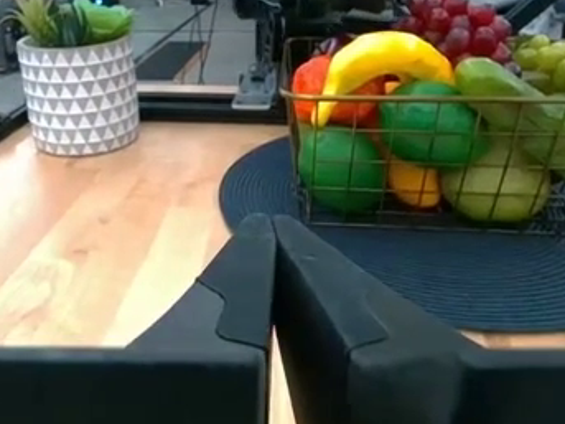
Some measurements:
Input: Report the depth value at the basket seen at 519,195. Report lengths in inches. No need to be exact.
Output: 16 in.
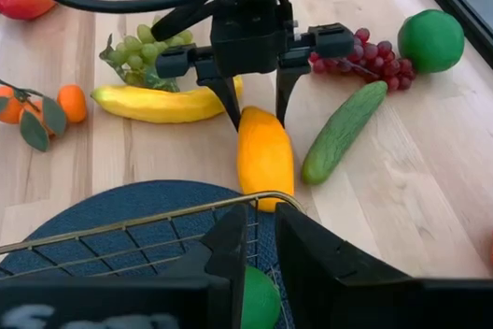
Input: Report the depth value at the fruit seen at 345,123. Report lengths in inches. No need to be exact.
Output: 13 in.
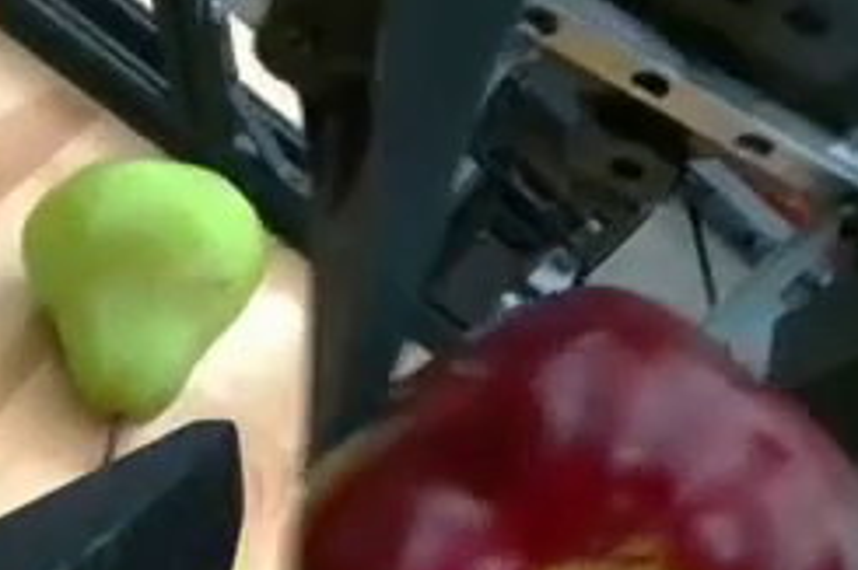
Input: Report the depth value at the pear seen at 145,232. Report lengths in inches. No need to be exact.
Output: 14 in.
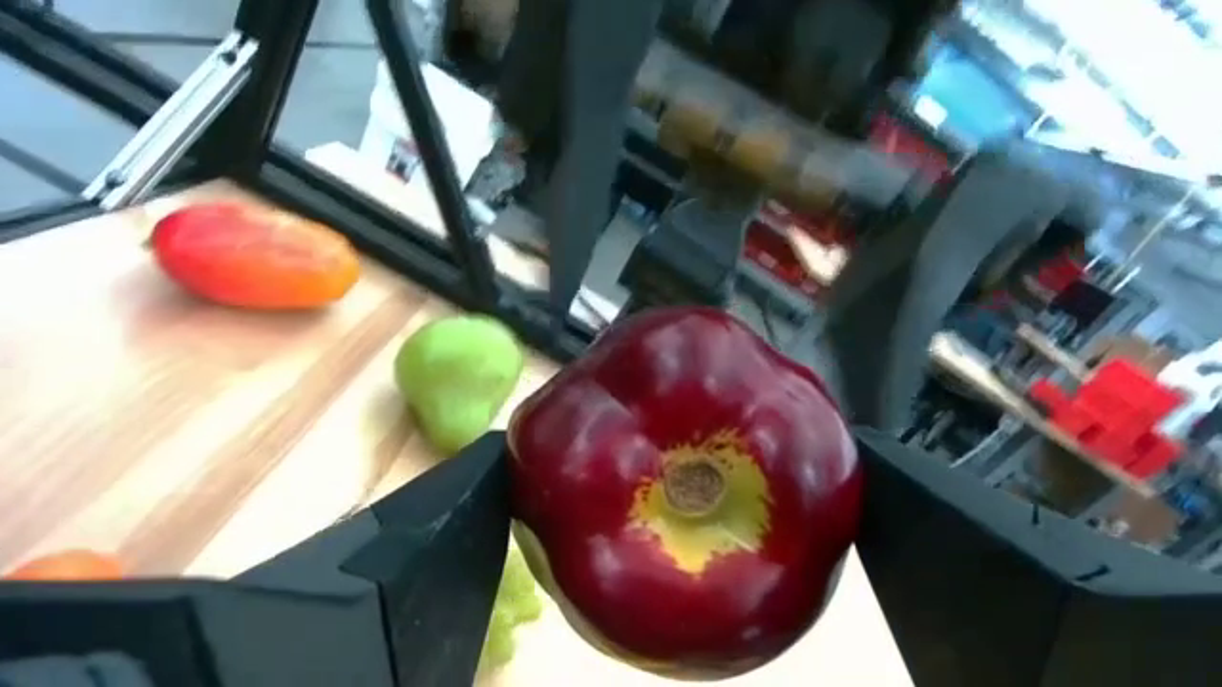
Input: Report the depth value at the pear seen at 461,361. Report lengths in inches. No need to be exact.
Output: 14 in.
